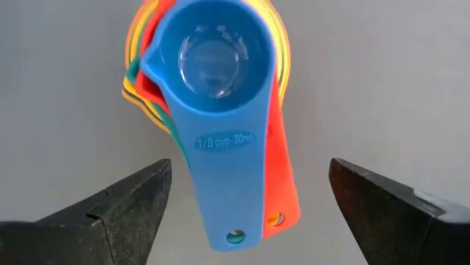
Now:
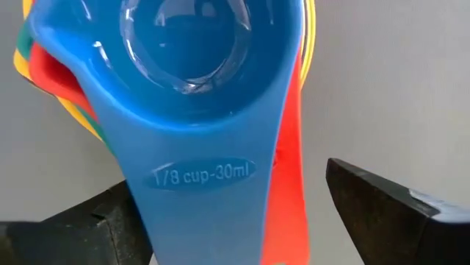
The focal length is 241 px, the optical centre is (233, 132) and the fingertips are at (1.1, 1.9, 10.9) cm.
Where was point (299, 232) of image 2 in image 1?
[288, 190]
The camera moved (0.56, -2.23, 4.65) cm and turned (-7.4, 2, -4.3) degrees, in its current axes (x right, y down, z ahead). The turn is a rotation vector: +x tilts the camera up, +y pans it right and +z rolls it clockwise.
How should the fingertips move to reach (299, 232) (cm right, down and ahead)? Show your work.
Same point in image 1: (288, 190)
Lens distortion: small
Corrected for the turn = (288, 190) rotated by (7.4, -2, 4.3) degrees = (275, 161)
Disparity in y = 161 - 232 = -71 px
Pixels from centre = 161 - 132 = 29 px
Depth = (focal length × move down - pixels from centre × move ahead) / disparity = (241 × (-2.23) - 29 × 4.65) / (-71) = (-537.43 - 134.85) / (-71) = -672.28 / (-71) = 9.5 cm
Right of the camera = (x - centre x) × depth / focal length = (299 - 233) × 9.5 / 241 = 2.6 cm
Down from the camera = (y - centre y) × depth / focal length = (232 - 132) × 9.5 / 241 = 3.9 cm
Offset = (right, down, depth) - fingertips = (2.6, 3.9, 9.5) - (1.1, 1.9, 10.9) = (1.5, 2.0, -1.4) cm
Is that point where the fingertips would close? maybe
